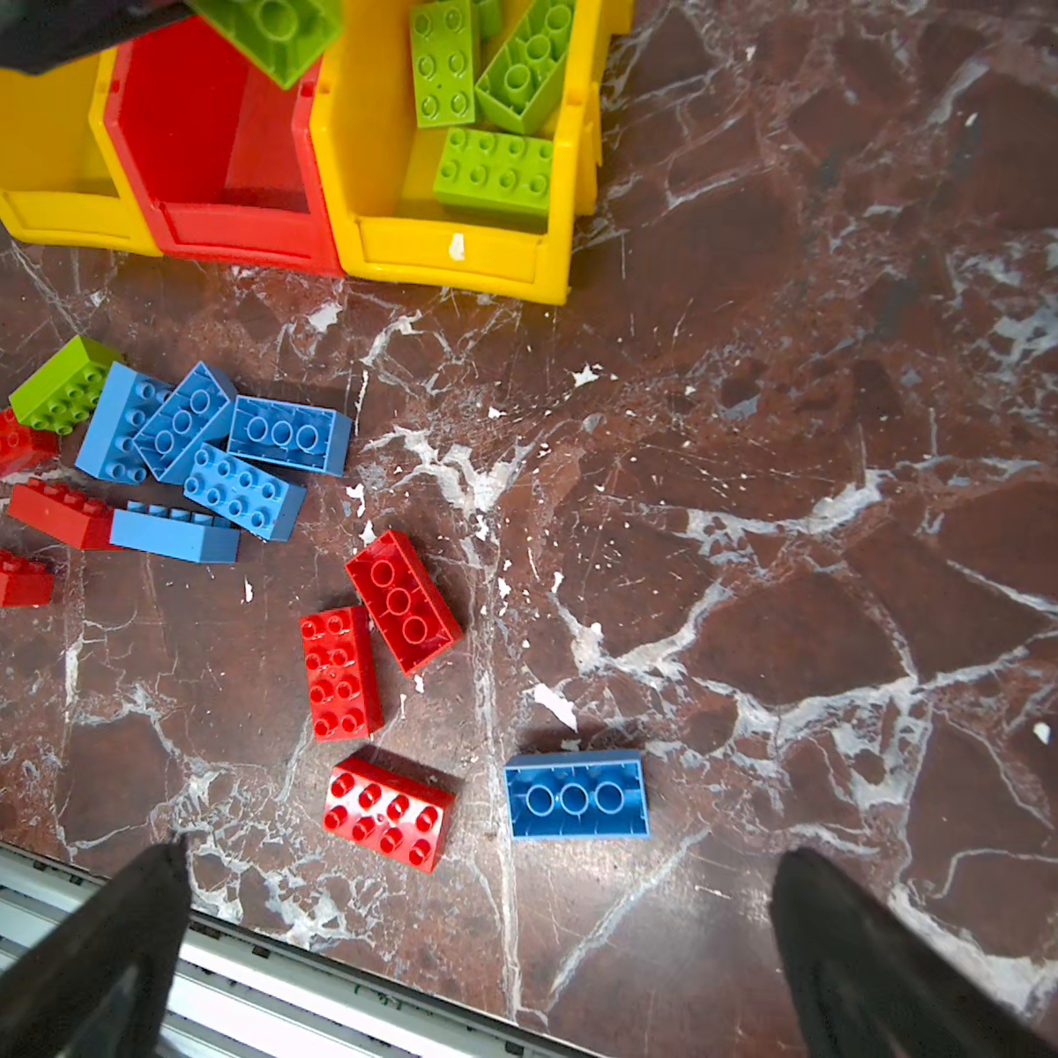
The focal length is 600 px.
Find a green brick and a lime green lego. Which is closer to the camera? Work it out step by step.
Green brick: pixel (496, 170), depth: about 30.2 cm
Lime green lego: pixel (55, 398), depth: about 37.0 cm
Comparison: 30.2 < 37.0
Answer: green brick
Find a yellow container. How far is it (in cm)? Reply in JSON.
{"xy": [26, 126], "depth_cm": 37.2}
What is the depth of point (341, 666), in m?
0.312
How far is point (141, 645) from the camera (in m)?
0.375
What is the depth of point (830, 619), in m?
0.271
